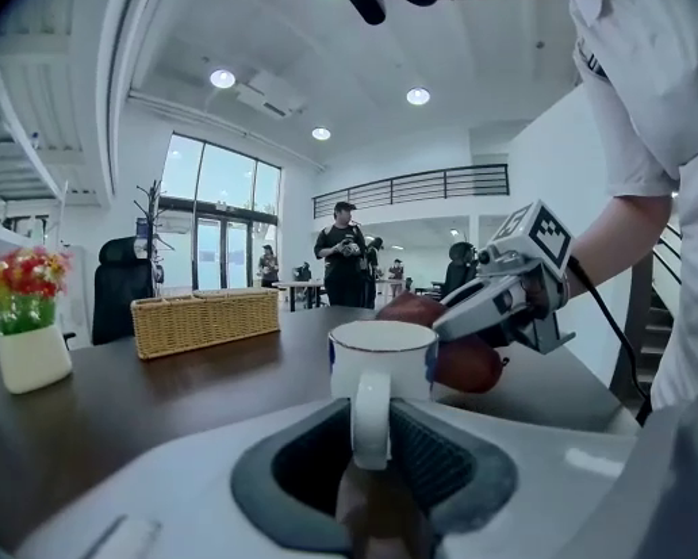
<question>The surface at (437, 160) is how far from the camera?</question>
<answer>Estimated at 430 centimetres.</answer>
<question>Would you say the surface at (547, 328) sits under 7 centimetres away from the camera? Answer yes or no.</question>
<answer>no</answer>
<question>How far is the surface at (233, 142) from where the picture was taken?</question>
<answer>About 456 centimetres.</answer>
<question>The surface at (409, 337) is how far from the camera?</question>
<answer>The surface at (409, 337) sits about 13 centimetres away.</answer>
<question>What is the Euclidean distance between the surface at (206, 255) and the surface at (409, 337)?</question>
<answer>About 581 centimetres.</answer>
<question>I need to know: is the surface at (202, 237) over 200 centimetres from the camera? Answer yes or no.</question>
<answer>yes</answer>
